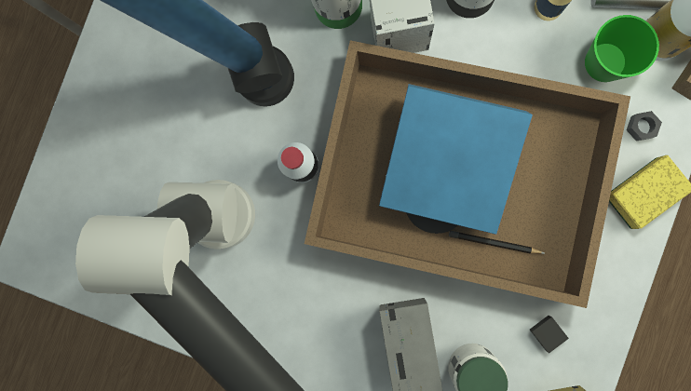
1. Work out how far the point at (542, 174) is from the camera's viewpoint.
roughly 927 mm
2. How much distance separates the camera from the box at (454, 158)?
roughly 853 mm
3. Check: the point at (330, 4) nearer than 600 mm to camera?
no
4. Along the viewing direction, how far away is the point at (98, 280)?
roughly 600 mm
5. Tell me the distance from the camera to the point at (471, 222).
roughly 871 mm
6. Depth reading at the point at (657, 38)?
roughly 849 mm
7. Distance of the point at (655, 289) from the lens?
roughly 1721 mm
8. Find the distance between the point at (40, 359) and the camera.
roughly 1828 mm
